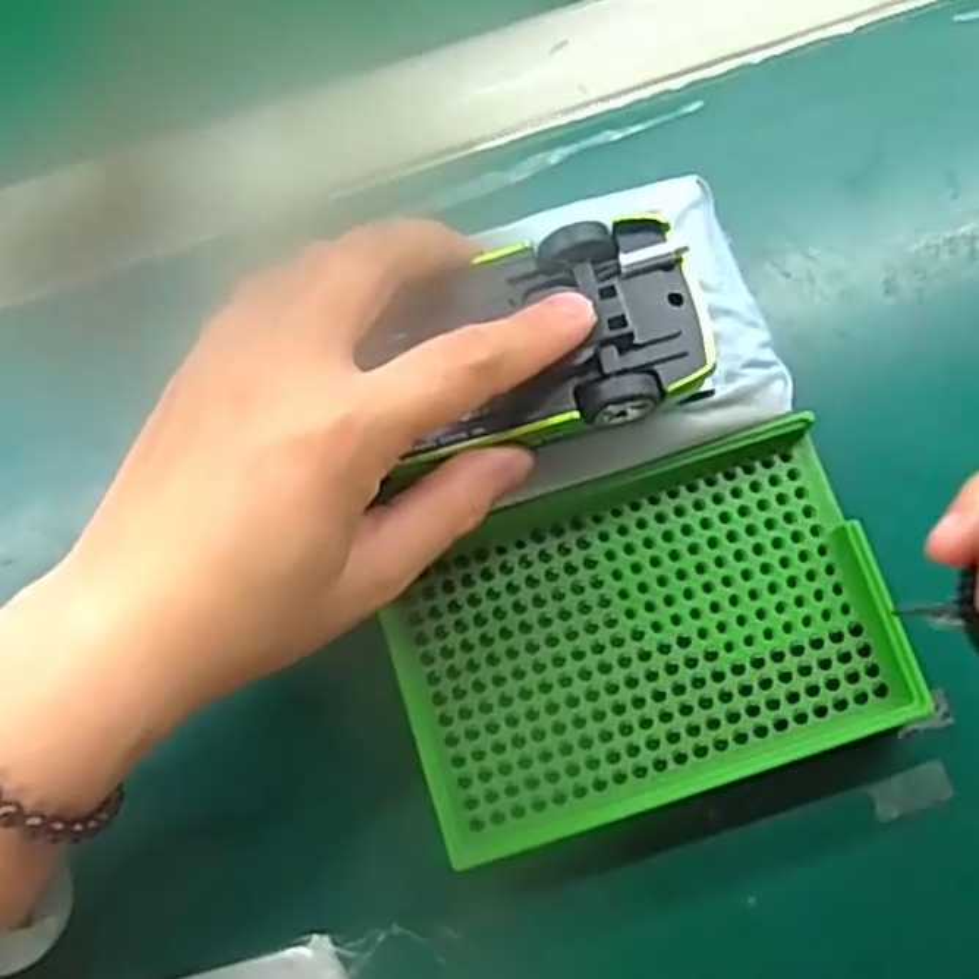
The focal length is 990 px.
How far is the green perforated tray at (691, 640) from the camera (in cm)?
28.9
